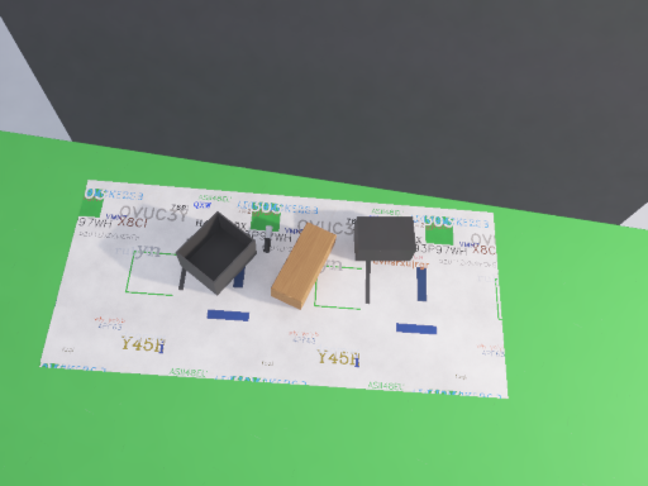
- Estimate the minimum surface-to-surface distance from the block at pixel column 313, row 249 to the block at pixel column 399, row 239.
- roughly 3.2 centimetres
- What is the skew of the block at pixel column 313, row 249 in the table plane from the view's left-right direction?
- roughly 65 degrees
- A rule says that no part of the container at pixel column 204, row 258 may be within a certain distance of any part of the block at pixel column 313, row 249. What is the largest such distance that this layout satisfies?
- roughly 5.3 centimetres
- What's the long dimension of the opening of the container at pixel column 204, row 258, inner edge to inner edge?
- roughly 8.6 centimetres
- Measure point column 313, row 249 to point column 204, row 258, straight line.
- roughly 17.3 centimetres
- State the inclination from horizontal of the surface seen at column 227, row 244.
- roughly 0 degrees
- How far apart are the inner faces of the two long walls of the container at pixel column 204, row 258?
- roughly 7.2 centimetres
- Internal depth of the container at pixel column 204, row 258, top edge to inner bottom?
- roughly 5.1 centimetres
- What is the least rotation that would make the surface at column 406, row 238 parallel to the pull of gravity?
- roughly 90 degrees
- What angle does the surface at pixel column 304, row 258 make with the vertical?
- roughly 90 degrees
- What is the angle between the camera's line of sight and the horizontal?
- roughly 65 degrees
